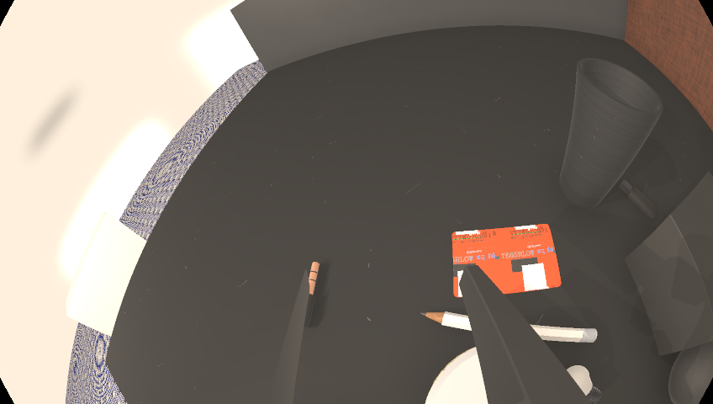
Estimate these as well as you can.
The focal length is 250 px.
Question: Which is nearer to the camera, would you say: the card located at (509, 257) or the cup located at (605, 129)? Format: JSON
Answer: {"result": "cup"}

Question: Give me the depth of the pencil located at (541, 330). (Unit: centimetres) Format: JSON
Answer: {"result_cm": 11.4}

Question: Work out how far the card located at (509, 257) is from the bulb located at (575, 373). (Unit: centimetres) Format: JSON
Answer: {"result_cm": 10.1}

